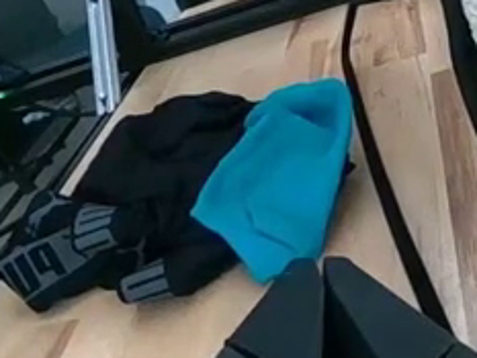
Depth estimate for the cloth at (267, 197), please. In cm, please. 37.9 cm
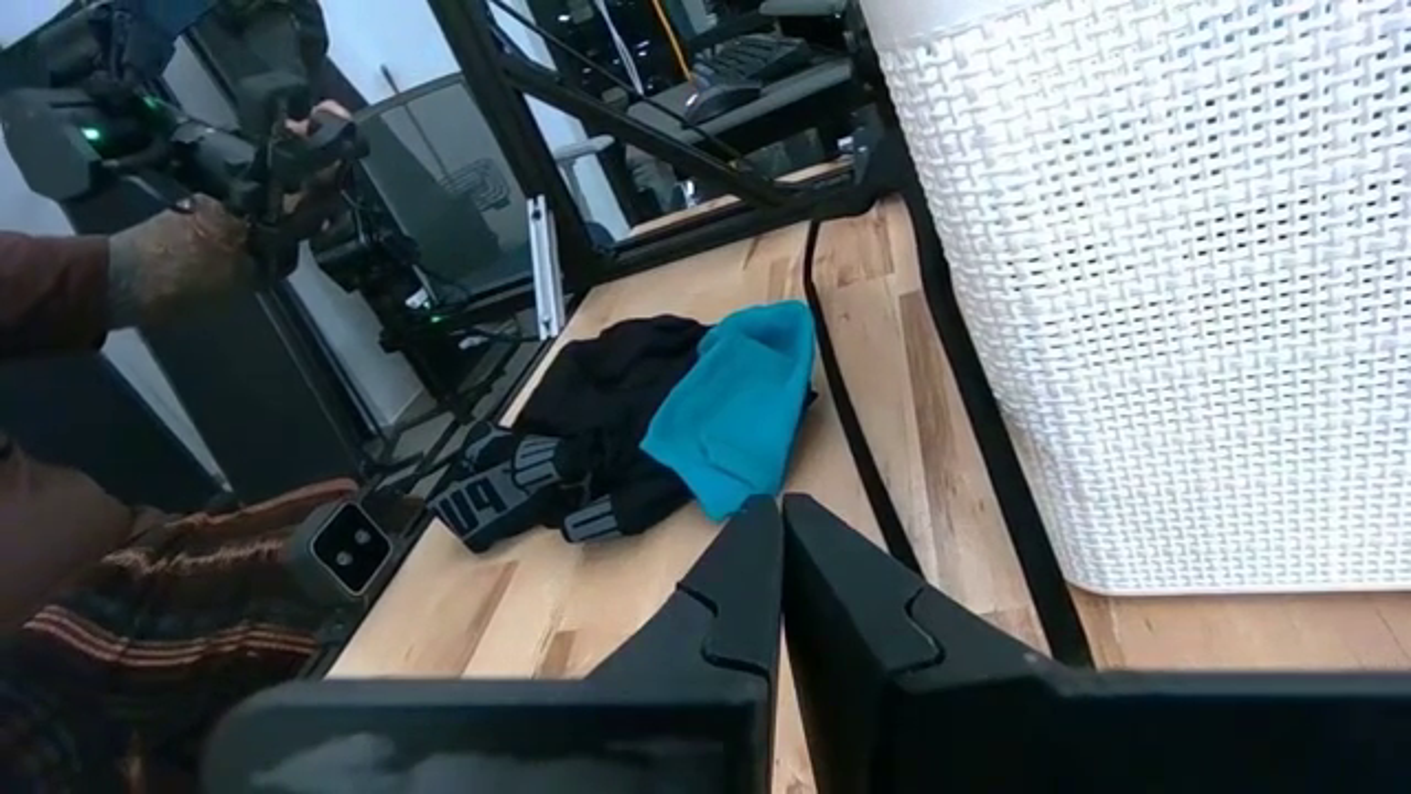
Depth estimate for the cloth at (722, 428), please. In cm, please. 37.9 cm
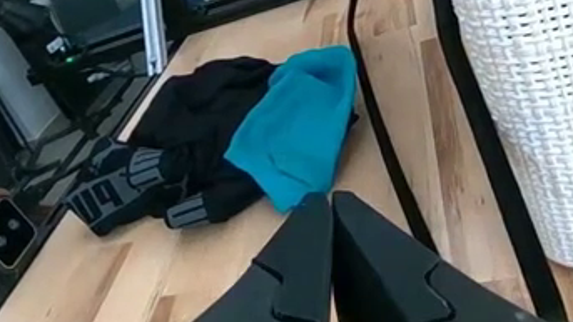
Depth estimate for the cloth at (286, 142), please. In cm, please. 37.9 cm
